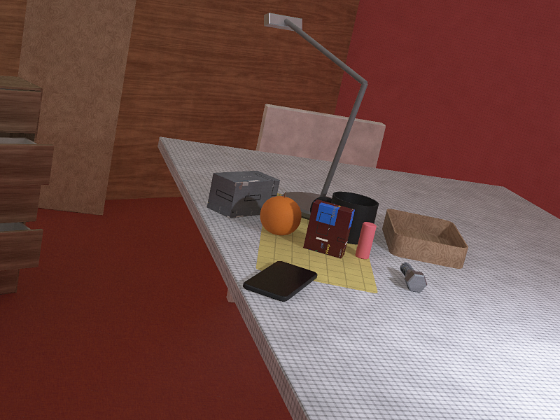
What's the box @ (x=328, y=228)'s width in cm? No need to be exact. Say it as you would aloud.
seven centimetres
